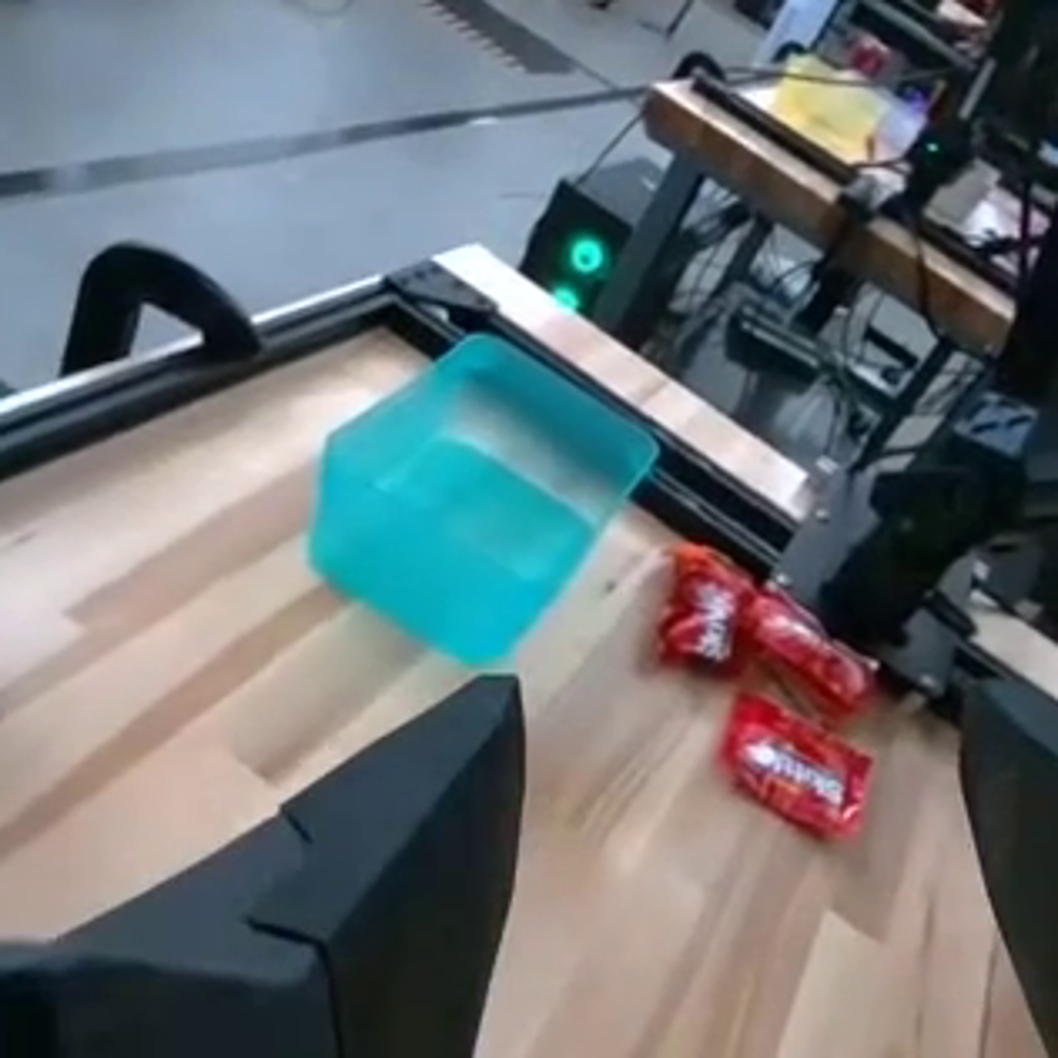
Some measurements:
(1) Determine whether the red packet near <801, 771> or the teal bin is closer to the camera. Answer in a sentence.
Solution: The red packet is closer.
(2) How broad is the red packet near <801, 771>? Tell me briefly.
Solution: 0.080 meters or so.
